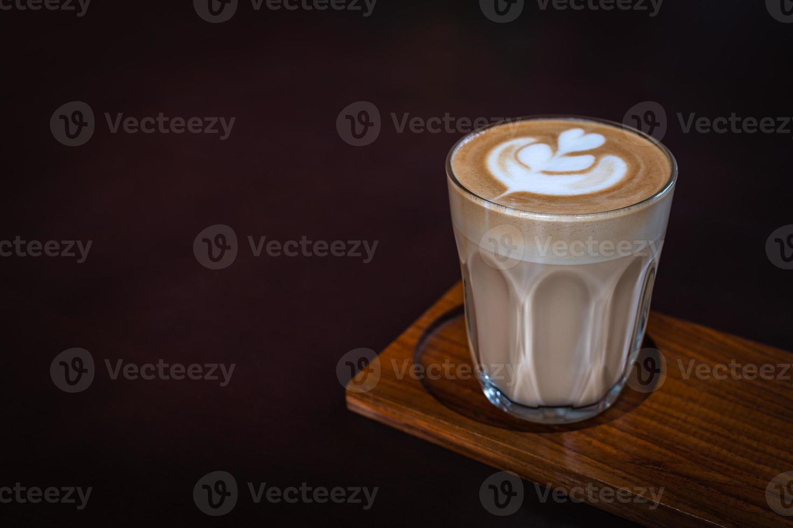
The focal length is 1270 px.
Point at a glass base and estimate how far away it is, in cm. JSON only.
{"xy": [547, 410], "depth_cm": 50.7}
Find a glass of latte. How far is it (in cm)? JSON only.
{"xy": [558, 256], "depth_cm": 45.8}
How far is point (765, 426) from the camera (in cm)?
49.1
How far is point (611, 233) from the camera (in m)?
0.451
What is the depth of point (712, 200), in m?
0.668
